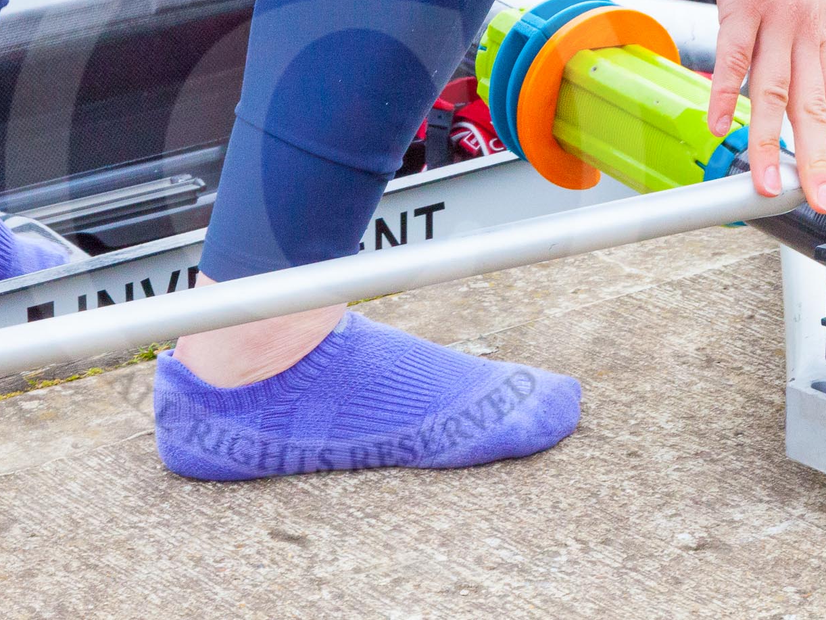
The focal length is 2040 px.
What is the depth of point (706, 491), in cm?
111.2
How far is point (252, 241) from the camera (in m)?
1.070
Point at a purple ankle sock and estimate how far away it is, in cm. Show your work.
Pixel: (359, 410)
Edge pixels: (154, 419), (578, 398)
Size in pixels = sqrt((578 - 154)^2 + (419 - 398)^2) = 425 px
True size: about 24.0 cm
Depth = focal length * true size / size in pixels = 2040 * 24.0 / 425 = 115.2 cm
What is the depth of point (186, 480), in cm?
115.0
